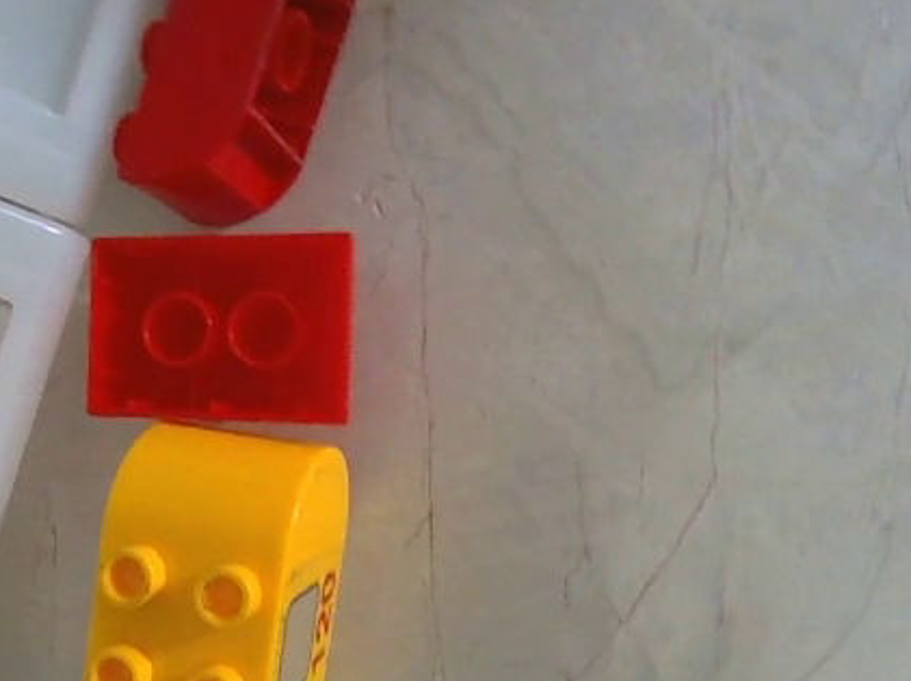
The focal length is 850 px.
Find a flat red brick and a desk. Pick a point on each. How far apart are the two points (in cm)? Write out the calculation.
Flat red brick: pixel (223, 327), depth ≈ 14.8 cm
Desk: pixel (706, 379), depth ≈ 14.9 cm
Offset across the image ≈ 8.5 cm
Depth offset = 14.9 - 14.8 = 0.1 cm
Total distance = √(offset across the image² + depth offset²) = √(8.5² + 0.1²) = 8.5 cm
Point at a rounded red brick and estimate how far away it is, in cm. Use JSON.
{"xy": [236, 76], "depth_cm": 13.5}
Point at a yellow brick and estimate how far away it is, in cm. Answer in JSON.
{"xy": [213, 612], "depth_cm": 12.7}
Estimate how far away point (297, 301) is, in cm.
14.4
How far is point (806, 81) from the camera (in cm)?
14.4
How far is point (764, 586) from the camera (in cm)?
14.8
